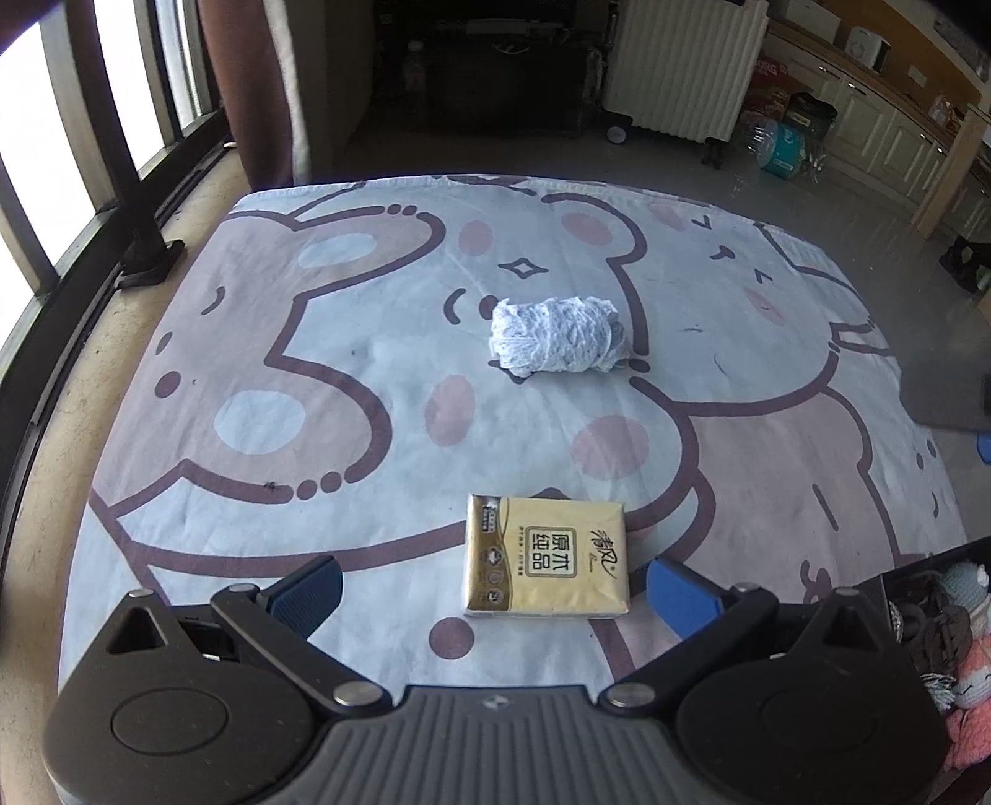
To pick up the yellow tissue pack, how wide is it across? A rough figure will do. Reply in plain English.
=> 7 centimeters wide.
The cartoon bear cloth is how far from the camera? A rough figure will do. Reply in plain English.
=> Approximately 27 centimeters.
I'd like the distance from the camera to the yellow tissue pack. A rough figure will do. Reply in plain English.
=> It's roughly 20 centimeters from the lens.
